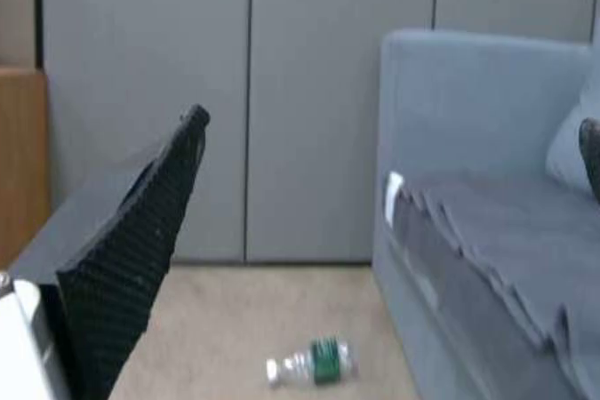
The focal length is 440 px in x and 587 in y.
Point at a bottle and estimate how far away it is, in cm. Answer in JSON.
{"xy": [325, 362], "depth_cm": 88.1}
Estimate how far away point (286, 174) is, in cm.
134.6
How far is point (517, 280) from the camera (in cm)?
53.9
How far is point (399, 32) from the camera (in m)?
1.255
